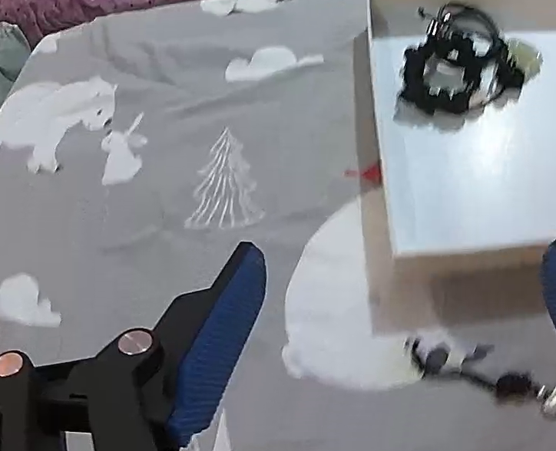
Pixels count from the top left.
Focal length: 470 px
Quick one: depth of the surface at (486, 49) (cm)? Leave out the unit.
32.9
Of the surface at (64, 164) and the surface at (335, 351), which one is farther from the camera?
surface at (64, 164)
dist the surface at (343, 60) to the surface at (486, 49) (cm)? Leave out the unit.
11.5
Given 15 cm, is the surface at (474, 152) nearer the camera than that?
No
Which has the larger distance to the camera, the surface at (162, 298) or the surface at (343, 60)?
surface at (343, 60)
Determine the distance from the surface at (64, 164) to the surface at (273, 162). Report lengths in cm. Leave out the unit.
17.7
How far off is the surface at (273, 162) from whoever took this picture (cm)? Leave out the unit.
31.7
